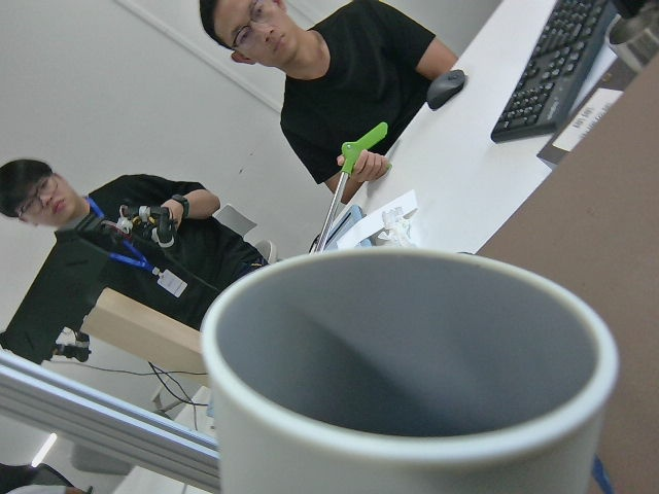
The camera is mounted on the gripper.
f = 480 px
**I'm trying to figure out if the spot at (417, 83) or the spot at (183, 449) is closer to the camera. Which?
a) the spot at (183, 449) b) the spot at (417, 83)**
a

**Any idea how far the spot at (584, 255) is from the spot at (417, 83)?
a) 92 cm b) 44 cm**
a

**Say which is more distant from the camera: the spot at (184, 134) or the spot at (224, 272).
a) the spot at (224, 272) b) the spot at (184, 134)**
b

